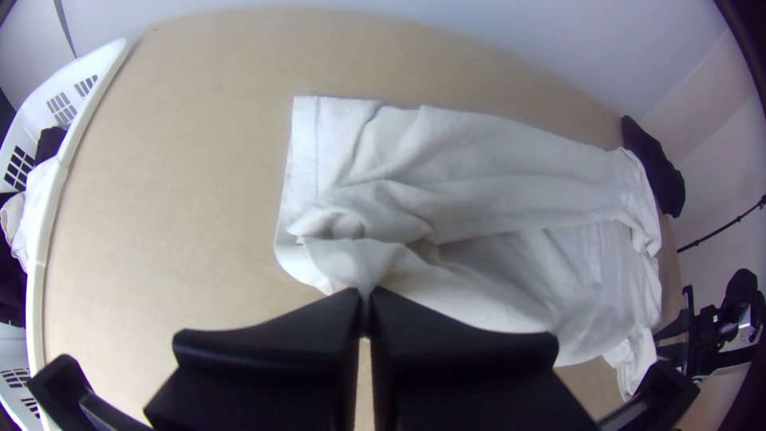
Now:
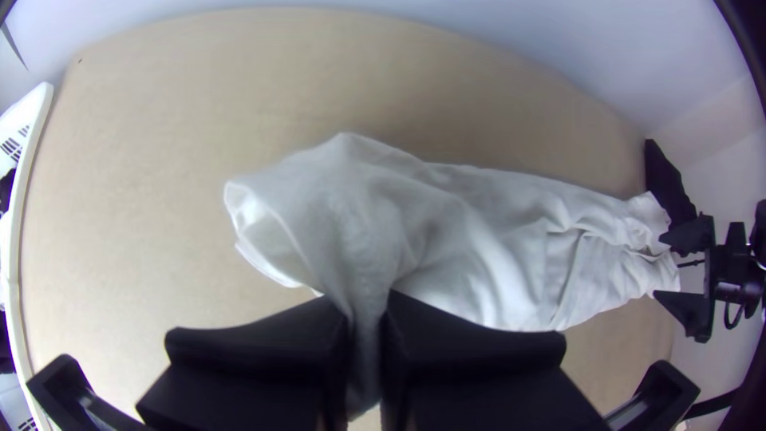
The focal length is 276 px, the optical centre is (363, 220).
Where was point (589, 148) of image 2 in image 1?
[558, 108]
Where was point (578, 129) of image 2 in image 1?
[547, 95]
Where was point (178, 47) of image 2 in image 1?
[248, 25]
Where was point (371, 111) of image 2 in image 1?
[386, 63]
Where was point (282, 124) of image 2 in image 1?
[329, 65]
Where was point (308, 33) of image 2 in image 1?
[340, 24]
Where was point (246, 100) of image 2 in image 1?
[304, 52]
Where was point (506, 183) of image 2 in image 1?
[484, 111]
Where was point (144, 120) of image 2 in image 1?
[226, 58]
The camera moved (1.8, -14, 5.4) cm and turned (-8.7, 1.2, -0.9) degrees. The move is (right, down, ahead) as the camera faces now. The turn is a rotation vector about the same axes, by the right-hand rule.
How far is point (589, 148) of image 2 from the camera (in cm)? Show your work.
Match in image 1: (558, 108)
Lens distortion: too large to triangulate
Depth by eye ≈ 27.5 cm
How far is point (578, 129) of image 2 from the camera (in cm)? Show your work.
Match in image 1: (547, 95)
Lens distortion: too large to triangulate
Depth by eye ≈ 27.7 cm
